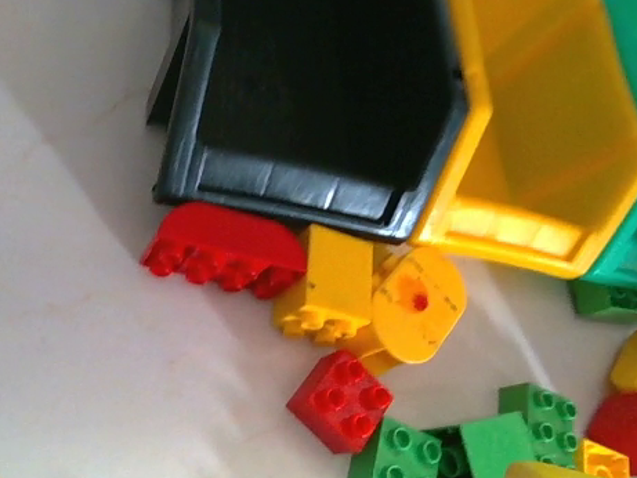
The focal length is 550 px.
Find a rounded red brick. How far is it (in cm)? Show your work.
Position in the image: (221, 250)
Edge pixels: (154, 233), (305, 267)
Size in the image = √((305 - 154)² + (267 - 233)²) = 155 px
True size ≈ 6.3 cm
Depth = focal length × true size / size in the image = 550 × 6.3 / 155 = 22.4 cm
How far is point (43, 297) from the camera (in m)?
0.210
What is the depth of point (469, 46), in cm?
23.4
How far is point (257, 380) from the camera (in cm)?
23.5
